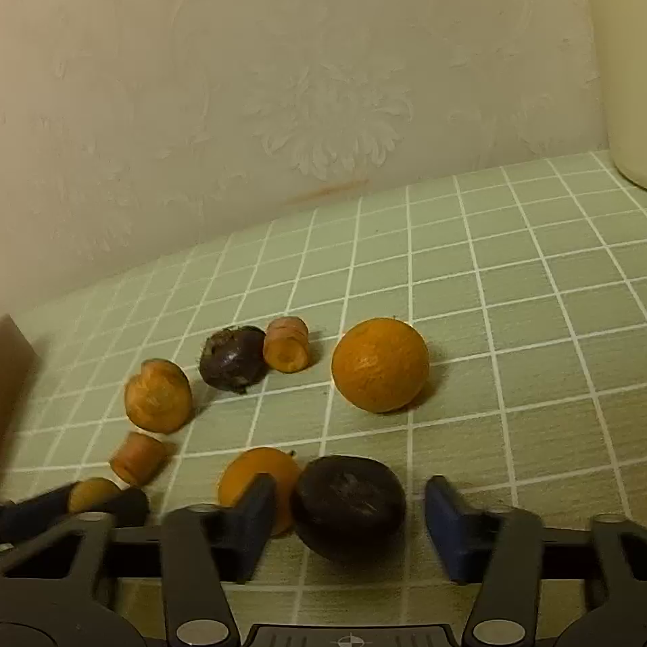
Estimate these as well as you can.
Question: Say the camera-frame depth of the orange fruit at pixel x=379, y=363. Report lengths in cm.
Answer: Estimated at 19.5 centimeters.

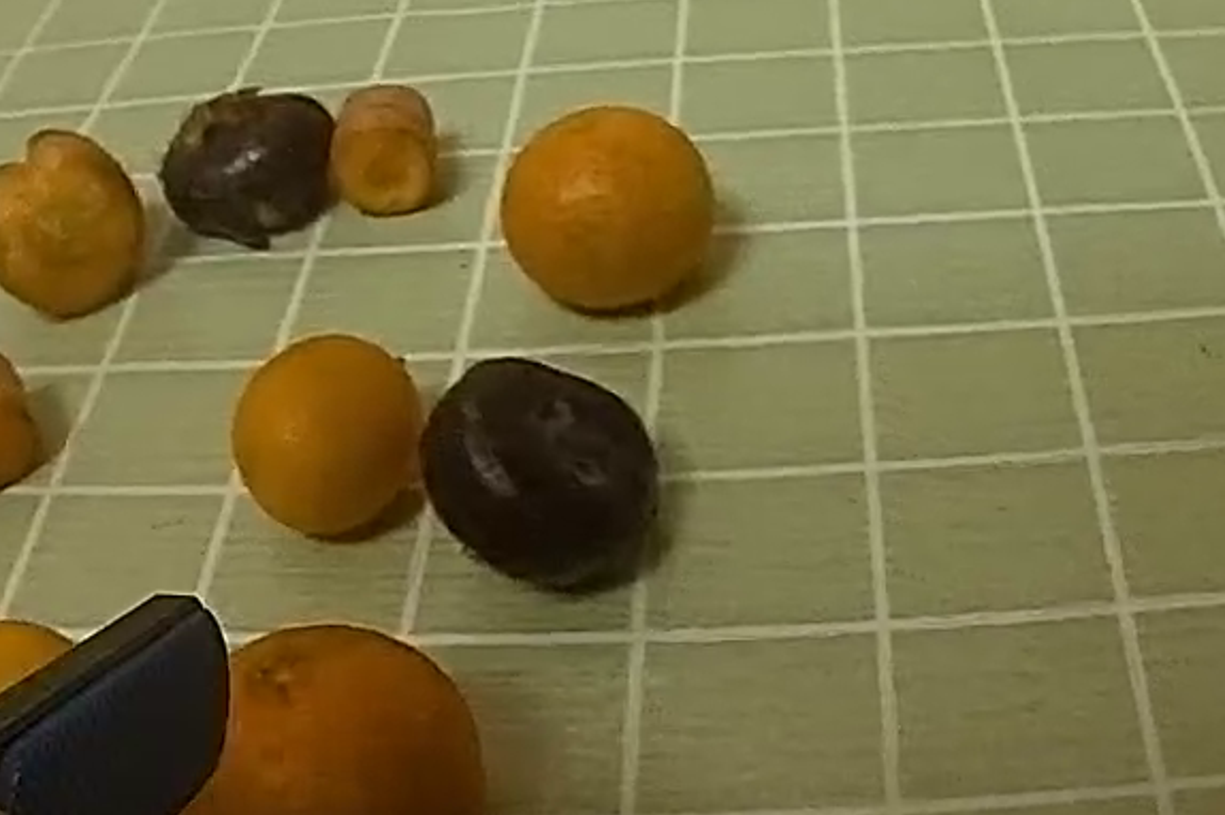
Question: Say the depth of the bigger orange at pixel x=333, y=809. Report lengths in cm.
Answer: Estimated at 18.4 centimeters.

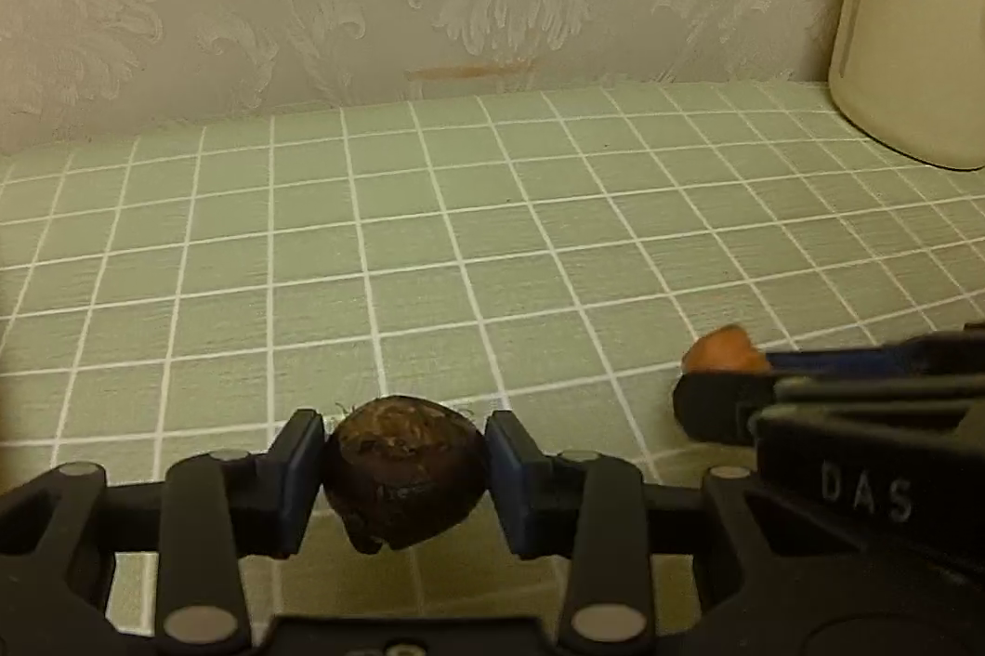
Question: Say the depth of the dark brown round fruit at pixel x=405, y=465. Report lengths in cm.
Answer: Estimated at 13.1 centimeters.

